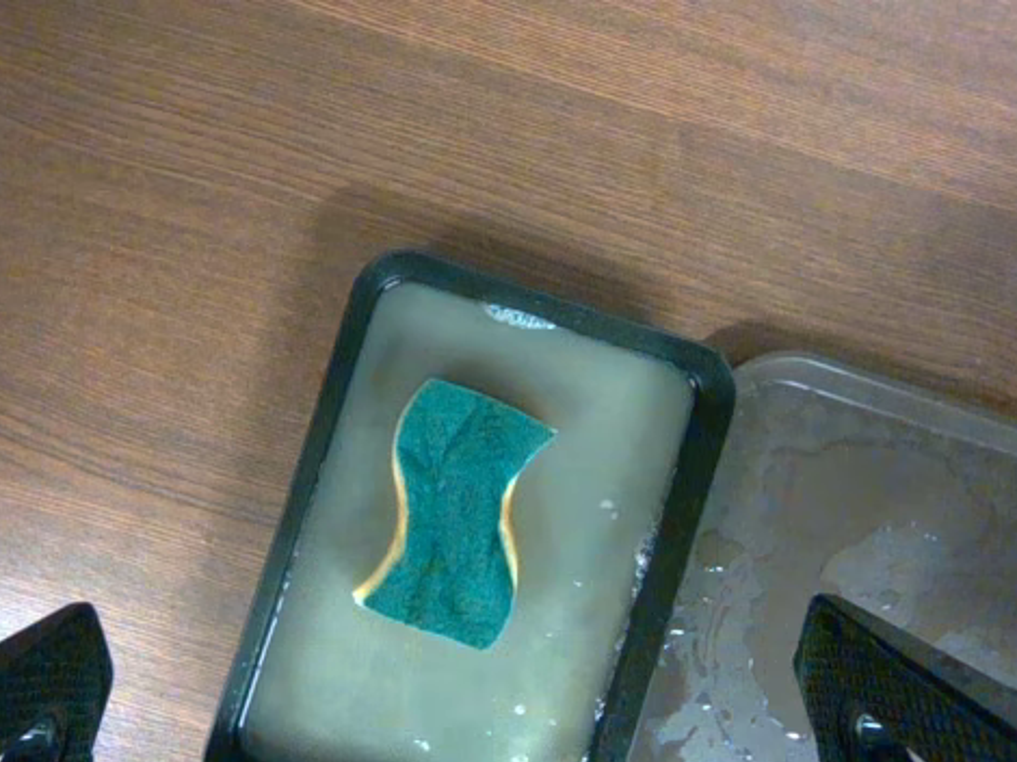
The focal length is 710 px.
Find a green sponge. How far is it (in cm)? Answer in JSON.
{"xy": [440, 585], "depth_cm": 32.8}
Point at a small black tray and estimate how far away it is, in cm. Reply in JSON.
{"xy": [405, 267], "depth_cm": 36.0}
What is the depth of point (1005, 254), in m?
0.384
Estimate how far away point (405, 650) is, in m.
0.356
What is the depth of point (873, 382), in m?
0.368
